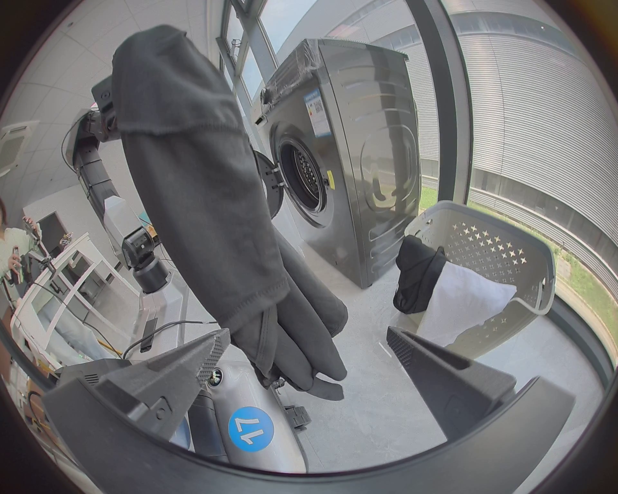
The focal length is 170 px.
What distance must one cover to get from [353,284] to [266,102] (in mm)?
859

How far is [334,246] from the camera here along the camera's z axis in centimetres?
73.2

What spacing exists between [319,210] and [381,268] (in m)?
0.39

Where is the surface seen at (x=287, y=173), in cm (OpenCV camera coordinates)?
(-10.7, -36.2, 77.8)

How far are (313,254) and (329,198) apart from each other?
1.732 ft

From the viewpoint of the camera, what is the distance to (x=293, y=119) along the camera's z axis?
0.45 meters

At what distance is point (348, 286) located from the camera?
780 mm

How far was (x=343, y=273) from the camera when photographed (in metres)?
0.82

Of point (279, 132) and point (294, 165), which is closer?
point (279, 132)

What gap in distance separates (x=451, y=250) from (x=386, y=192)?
0.33m

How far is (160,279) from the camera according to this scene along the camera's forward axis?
33.6 centimetres

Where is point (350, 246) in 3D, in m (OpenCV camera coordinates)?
(0.153, -0.001, 0.612)

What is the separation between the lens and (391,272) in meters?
0.76

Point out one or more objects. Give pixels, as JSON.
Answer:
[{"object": "open drum", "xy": [303, 178]}]

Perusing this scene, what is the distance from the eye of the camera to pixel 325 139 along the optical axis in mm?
386

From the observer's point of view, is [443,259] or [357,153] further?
[357,153]

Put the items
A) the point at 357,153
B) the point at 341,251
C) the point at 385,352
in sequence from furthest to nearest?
1. the point at 341,251
2. the point at 385,352
3. the point at 357,153

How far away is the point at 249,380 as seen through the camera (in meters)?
0.35
